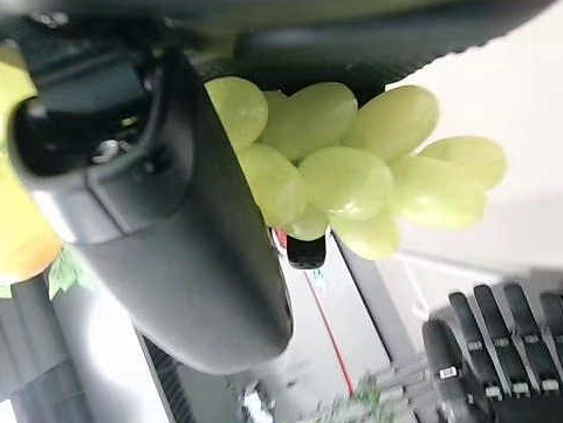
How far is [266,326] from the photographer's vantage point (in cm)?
8.3

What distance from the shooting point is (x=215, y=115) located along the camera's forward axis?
61mm

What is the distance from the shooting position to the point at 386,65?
0.08 metres

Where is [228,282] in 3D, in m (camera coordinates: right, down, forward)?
(-0.011, 0.014, 0.068)

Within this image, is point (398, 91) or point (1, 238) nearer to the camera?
point (1, 238)

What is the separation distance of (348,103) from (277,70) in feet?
0.10

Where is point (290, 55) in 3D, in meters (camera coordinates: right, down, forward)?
(0.001, -0.028, 0.062)

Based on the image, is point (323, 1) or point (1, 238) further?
point (1, 238)

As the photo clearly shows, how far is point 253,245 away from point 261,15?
0.04 m

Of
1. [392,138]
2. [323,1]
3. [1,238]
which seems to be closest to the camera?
[323,1]

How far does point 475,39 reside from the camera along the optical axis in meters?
0.06

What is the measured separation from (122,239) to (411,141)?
93mm

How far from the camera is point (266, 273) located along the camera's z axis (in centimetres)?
7.8

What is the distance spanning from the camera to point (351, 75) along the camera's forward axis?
0.09 metres

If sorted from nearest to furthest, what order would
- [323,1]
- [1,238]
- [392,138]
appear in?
[323,1] → [1,238] → [392,138]

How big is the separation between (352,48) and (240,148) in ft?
0.17

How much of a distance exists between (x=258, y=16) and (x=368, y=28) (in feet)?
0.06

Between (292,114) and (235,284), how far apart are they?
6.0 centimetres

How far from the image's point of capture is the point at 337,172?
0.338ft

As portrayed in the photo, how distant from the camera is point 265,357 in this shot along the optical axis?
0.09 metres

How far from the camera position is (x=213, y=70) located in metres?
0.08

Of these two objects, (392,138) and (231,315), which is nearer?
(231,315)

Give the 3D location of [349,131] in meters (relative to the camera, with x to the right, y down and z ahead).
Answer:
(0.021, -0.025, 0.113)
